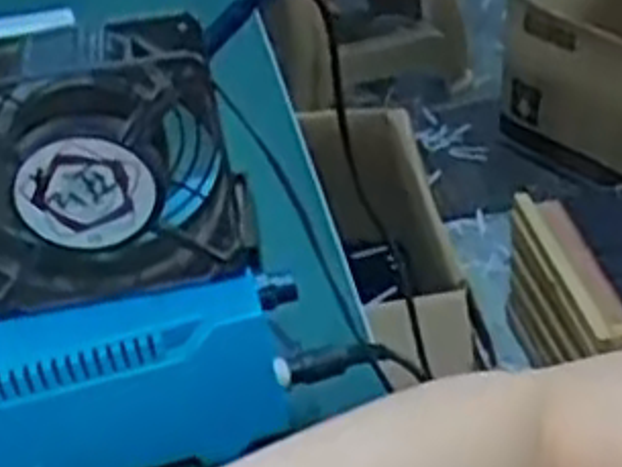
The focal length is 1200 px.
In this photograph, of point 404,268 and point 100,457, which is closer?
point 100,457

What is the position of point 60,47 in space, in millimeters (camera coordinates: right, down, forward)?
(-98, -73, 483)

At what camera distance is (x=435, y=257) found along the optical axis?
1569mm

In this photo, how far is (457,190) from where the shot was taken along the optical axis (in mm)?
1901

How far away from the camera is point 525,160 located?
1880 millimetres

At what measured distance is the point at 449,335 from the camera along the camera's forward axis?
4.657 ft

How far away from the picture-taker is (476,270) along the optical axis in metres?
1.78

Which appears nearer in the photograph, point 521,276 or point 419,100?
point 521,276

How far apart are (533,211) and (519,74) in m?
0.43

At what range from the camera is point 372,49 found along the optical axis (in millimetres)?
2136

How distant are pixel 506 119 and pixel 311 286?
3.828 ft

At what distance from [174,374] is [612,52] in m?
1.08

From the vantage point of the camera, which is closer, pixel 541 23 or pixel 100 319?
pixel 100 319

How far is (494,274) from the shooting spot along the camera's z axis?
1.75 m

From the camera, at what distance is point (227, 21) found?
62.3cm

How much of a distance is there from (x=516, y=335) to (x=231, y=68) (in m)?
0.90

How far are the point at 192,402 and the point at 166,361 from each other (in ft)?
0.10

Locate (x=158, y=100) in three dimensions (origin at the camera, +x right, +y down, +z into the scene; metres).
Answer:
(-0.060, -0.052, 0.479)

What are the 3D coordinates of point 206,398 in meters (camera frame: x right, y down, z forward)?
(-0.048, 0.076, 0.558)

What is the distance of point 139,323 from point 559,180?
4.599ft

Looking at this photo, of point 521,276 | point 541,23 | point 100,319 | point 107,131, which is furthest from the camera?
point 541,23

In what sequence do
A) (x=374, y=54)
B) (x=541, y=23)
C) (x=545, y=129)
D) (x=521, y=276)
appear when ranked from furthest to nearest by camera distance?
(x=374, y=54)
(x=545, y=129)
(x=541, y=23)
(x=521, y=276)

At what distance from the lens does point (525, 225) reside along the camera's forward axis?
153.5cm
